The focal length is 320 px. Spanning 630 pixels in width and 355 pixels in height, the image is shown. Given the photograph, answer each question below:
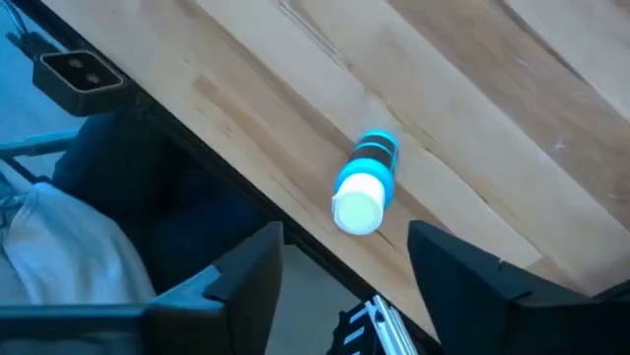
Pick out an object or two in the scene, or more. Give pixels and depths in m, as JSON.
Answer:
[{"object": "small blue bottle", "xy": [364, 184], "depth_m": 0.166}]

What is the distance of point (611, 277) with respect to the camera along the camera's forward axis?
236 millimetres

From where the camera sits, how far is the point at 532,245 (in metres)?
0.244

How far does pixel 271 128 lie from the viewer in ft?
0.872

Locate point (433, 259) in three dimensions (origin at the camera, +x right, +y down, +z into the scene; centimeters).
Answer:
(3.0, 2.2, 8.6)

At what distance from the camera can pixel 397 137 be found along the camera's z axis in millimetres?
240

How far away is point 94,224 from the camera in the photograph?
610mm

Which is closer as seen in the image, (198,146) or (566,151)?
(566,151)

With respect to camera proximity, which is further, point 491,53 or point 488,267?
point 491,53

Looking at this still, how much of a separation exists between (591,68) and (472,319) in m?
0.203

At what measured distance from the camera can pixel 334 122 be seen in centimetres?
24.9

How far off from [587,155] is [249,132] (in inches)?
9.75

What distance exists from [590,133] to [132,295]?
701 mm

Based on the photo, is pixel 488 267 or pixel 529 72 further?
pixel 529 72

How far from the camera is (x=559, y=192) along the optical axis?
8.80 inches

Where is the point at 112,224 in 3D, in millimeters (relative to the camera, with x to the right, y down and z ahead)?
(-416, 92, 630)

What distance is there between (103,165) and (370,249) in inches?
22.59

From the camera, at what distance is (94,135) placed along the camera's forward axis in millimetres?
605
